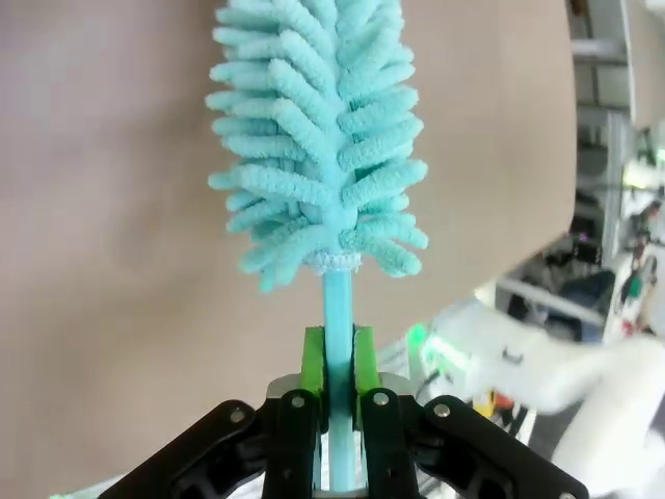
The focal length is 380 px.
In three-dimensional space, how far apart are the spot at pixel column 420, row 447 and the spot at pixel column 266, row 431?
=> 4.3 cm
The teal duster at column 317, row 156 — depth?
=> 10.3 cm
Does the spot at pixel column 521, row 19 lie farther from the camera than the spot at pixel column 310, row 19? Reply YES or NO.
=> YES
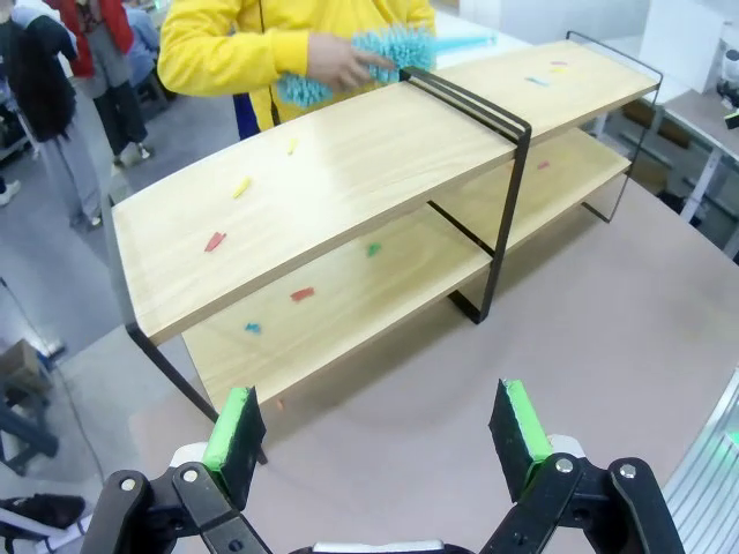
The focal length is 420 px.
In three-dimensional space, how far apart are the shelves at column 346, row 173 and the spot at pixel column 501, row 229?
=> 22.0 cm
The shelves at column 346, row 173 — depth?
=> 39.0 cm
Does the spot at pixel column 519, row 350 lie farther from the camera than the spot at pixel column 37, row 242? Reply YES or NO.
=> NO
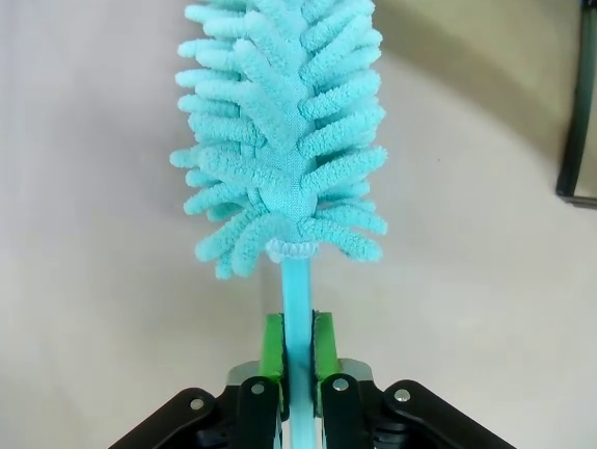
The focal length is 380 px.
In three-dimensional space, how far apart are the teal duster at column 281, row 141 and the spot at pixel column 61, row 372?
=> 19.1 cm
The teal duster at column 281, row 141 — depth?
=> 10.8 cm
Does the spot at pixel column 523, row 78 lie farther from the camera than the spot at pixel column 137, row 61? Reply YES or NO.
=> YES
